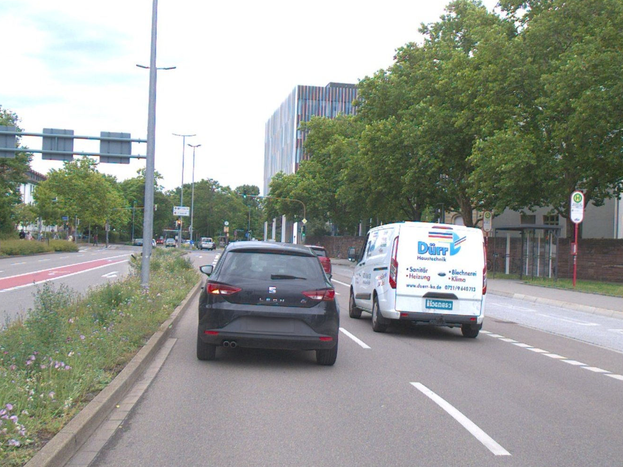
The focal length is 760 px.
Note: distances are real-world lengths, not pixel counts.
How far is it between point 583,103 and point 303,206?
1856 inches

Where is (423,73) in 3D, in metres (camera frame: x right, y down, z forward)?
(7.56, -10.30, 51.48)

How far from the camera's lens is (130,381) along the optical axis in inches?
291

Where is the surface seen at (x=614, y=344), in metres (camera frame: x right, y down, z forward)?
(5.61, 1.96, 14.14)

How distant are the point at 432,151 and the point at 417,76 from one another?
11.0m

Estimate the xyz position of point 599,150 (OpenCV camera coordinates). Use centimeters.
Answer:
(1475, -407, 3914)

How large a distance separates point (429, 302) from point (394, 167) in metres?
37.2

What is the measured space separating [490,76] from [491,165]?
487 centimetres

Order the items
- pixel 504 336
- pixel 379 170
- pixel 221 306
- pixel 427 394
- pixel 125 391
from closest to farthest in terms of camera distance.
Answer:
pixel 125 391 < pixel 427 394 < pixel 221 306 < pixel 504 336 < pixel 379 170

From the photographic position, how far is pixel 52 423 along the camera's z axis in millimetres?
5464

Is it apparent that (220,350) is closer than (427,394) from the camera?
No

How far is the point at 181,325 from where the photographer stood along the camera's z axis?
1291cm

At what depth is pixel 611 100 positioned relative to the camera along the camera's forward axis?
35.3 m

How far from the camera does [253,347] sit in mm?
8326

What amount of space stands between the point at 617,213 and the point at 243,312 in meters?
54.9

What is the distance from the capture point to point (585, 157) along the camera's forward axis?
40.4m

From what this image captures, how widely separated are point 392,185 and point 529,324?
1527 inches

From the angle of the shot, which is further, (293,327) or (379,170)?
(379,170)

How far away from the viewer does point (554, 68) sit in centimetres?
4043

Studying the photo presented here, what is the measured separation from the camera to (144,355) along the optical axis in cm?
872

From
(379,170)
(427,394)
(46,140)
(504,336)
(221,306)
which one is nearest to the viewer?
(427,394)

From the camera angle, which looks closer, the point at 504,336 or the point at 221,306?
the point at 221,306

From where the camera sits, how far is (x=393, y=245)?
13.5 meters
